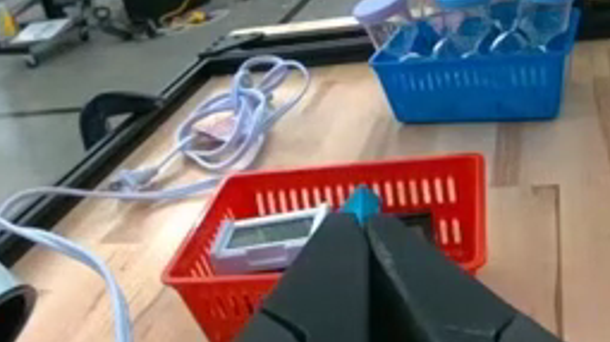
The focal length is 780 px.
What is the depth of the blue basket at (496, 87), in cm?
59.5
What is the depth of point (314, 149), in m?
0.619
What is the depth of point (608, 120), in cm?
56.4
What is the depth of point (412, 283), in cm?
8.3
